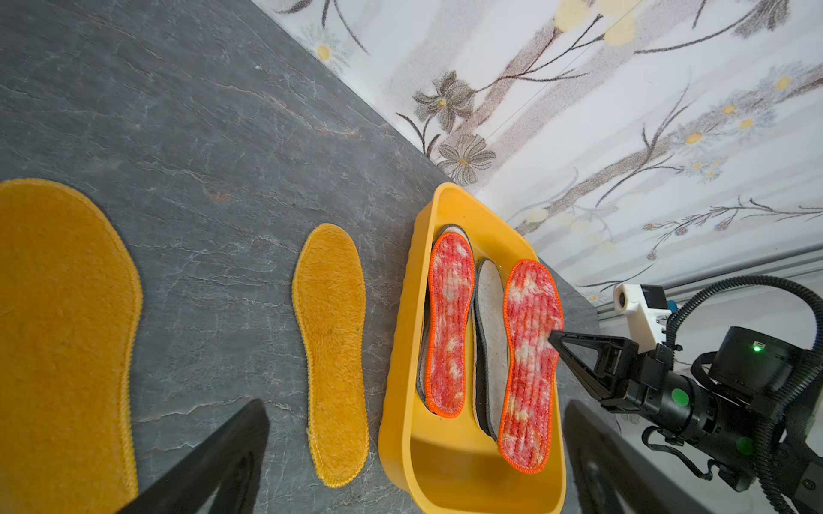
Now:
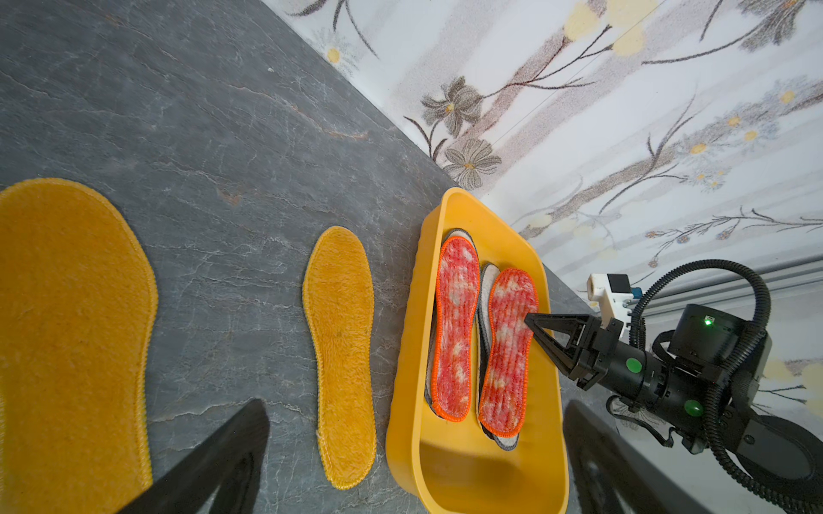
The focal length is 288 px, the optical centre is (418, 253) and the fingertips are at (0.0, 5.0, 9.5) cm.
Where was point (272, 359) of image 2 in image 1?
[261, 357]
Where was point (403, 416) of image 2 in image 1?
[395, 412]
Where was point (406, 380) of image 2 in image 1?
[398, 376]
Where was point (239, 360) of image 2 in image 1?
[227, 359]
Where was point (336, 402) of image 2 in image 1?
[327, 400]
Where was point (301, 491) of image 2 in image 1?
[292, 489]
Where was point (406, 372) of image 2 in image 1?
[398, 368]
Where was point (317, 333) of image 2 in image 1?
[307, 331]
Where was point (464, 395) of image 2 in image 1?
[459, 391]
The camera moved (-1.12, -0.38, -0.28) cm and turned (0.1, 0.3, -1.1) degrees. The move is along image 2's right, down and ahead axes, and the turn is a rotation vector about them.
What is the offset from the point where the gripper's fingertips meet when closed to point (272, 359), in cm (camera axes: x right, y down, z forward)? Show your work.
In image 1: (261, 357)
Lens distortion: small
Corrected for the turn = (261, 357) rotated by (-0.1, -0.3, 1.1) degrees = (257, 355)
Disparity in x = 257 - 272 = -15 px
Pixels from centre = 257 - 418 = -161 px
Depth = (focal length · move right - pixels from centre · move ahead) / disparity = (288 · (-1.12) - (-161) · (-0.28)) / (-15) = (-322.56 - 45.08) / (-15) = -367.64 / (-15) = 24.5 cm
Right of the camera ≈ -12.4 cm
Down from the camera ≈ 8.5 cm
From the fingertips = (right, down, depth) - fingertips = (-12.4, 8.5, 24.5) - (0.0, 5.0, 9.5) = (-12.4, 3.5, 15.0) cm
Would the fingertips close on that exact spot? no
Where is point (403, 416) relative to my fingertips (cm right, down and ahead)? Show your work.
In image 1: (395, 412)
Lens distortion: small
Corrected for the turn = (395, 412) rotated by (-0.1, -0.3, 1.1) degrees = (390, 412)
Disparity in x = 390 - 403 = -13 px
Pixels from centre = 390 - 418 = -28 px
Depth = (focal length · move right - pixels from centre · move ahead) / disparity = (288 · (-1.12) - (-28) · (-0.28)) / (-13) = (-322.56 - 7.84) / (-13) = -330.4 / (-13) = 25.4 cm
Right of the camera ≈ -1.3 cm
Down from the camera ≈ 13.4 cm
From the fingertips = (right, down, depth) - fingertips = (-1.3, 13.4, 25.4) - (0.0, 5.0, 9.5) = (-1.3, 8.4, 15.9) cm
Would the fingertips close on that exact spot? no
